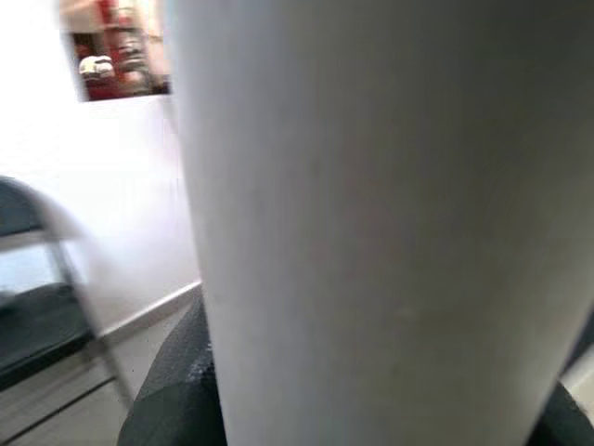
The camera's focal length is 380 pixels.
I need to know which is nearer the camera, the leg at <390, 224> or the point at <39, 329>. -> leg at <390, 224>
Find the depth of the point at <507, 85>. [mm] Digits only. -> 40
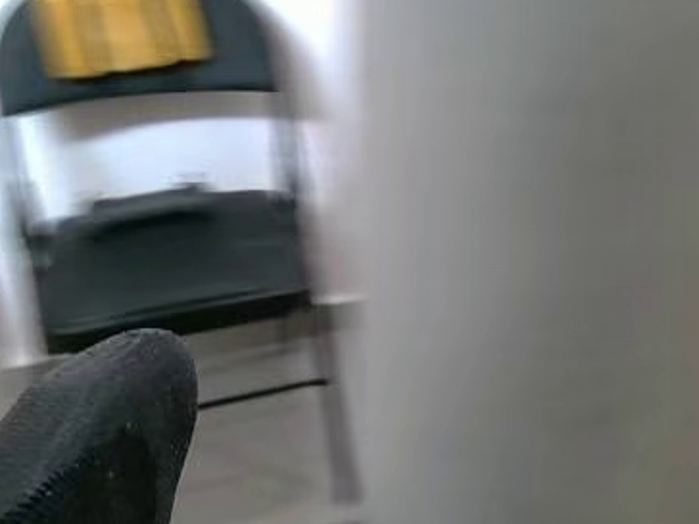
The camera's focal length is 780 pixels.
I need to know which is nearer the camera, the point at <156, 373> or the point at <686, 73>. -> point at <686, 73>
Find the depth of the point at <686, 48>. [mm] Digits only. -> 42
